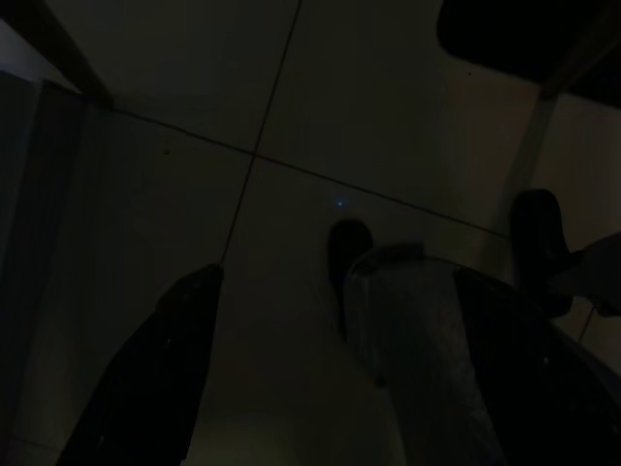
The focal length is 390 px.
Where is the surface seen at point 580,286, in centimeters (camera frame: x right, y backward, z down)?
(34.1, -49.5, 6.7)

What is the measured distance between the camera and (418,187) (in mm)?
597

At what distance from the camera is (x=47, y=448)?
650mm

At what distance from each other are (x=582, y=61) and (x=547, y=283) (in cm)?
30.4

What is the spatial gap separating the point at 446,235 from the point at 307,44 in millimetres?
360

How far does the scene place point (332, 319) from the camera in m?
0.621

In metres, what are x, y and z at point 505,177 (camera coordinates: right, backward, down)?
(0.293, -0.597, -0.089)

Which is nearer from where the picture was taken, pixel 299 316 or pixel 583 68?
pixel 583 68

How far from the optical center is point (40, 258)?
0.589m

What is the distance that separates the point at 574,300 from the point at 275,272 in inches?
19.00

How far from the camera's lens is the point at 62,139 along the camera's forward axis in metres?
0.553

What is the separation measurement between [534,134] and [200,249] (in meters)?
0.544

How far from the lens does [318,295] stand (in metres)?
0.616

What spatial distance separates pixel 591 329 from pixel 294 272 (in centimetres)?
49.0

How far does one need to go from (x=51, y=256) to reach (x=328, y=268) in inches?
17.35

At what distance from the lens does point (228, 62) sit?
57.2 centimetres

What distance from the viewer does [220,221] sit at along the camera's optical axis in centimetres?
60.3

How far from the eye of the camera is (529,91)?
581 millimetres

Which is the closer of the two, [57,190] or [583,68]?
[583,68]

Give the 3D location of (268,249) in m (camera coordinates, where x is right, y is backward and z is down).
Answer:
(-0.073, -0.608, 0.022)
